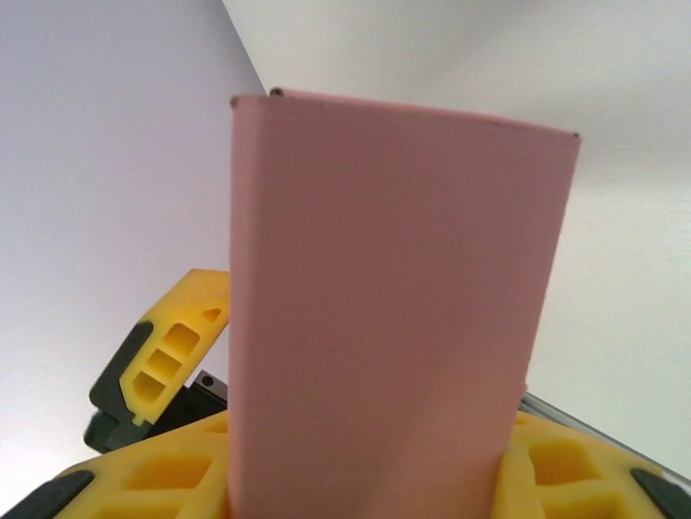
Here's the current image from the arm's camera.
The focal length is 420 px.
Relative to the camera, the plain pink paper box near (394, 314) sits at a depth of 5.6 cm.
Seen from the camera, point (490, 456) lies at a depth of 6.5 cm.
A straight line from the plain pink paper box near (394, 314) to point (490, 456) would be 2.9 cm long.
